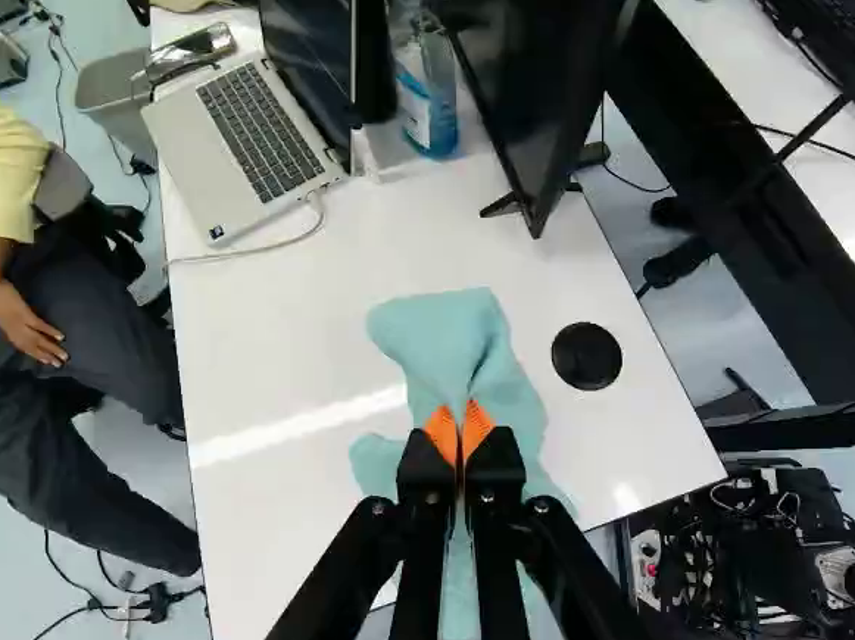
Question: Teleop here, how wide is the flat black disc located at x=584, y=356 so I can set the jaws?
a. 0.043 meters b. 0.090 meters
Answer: b. 0.090 meters

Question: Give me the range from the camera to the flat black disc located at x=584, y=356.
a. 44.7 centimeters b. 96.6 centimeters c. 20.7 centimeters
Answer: a. 44.7 centimeters

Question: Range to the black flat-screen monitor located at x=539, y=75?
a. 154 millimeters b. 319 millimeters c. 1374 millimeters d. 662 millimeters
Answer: b. 319 millimeters

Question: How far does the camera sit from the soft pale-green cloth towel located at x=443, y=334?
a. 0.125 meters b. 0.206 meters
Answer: b. 0.206 meters

